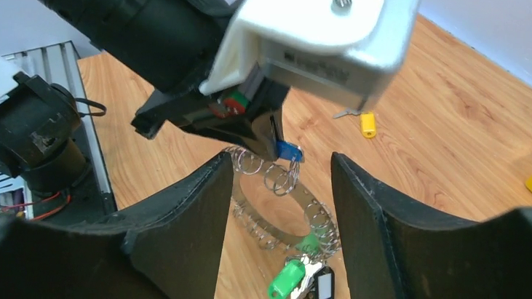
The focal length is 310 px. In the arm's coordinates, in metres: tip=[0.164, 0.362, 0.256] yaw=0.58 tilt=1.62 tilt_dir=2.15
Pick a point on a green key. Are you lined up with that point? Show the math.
Green key: at (290, 276)
Where the gripper would land if lowered vertically: (271, 160)
Error right in the image: about 0.024 m
Error up in the image: about 0.009 m (measured parallel to the ground, though from here the point appears below the landing spot)
Image right, in the arm's axes = (cos(yaw), sin(yaw)) = (cos(0.58), sin(0.58)) = (0.836, 0.548)
Image up, in the arm's axes = (-sin(yaw), cos(yaw)) = (-0.548, 0.836)
Move = error right * image right + error up * image up = 0.024 * (0.836, 0.548) + 0.009 * (-0.548, 0.836) = (0.015, 0.021) m
Target = tip + move = (0.164, 0.362) + (0.015, 0.021) = (0.179, 0.383) m
Length of the move = sqrt(0.015^2 + 0.021^2) = 0.026 m
Lined up (within 0.02 m)? 0.026 >= 0.02, so no
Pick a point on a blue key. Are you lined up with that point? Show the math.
Blue key: at (290, 151)
Where the gripper would land if lowered vertically: (271, 160)
Error right in the image: about 0.014 m
Error up in the image: about 0.047 m
Image right, in the arm's axes = (cos(yaw), sin(yaw)) = (cos(0.58), sin(0.58)) = (0.836, 0.548)
Image up, in the arm's axes = (-sin(yaw), cos(yaw)) = (-0.548, 0.836)
Move = error right * image right + error up * image up = 0.014 * (0.836, 0.548) + 0.047 * (-0.548, 0.836) = (-0.014, 0.047) m
Target = tip + move = (0.164, 0.362) + (-0.014, 0.047) = (0.150, 0.409) m
Length of the move = sqrt((-0.014)^2 + 0.047^2) = 0.049 m
Lined up (within 0.02 m)? 0.049 >= 0.02, so no
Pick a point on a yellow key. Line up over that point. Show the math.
Yellow key: at (370, 124)
Where the gripper would land if lowered vertically: (271, 160)
Error right in the image: about 0.151 m
Error up in the image: about 0.238 m
Image right, in the arm's axes = (cos(yaw), sin(yaw)) = (cos(0.58), sin(0.58)) = (0.836, 0.548)
Image up, in the arm's axes = (-sin(yaw), cos(yaw)) = (-0.548, 0.836)
Move = error right * image right + error up * image up = 0.151 * (0.836, 0.548) + 0.238 * (-0.548, 0.836) = (-0.004, 0.282) m
Target = tip + move = (0.164, 0.362) + (-0.004, 0.282) = (0.160, 0.644) m
Length of the move = sqrt((-0.004)^2 + 0.282^2) = 0.282 m
Lined up before moving (within 0.02 m)? 0.282 >= 0.02, so no
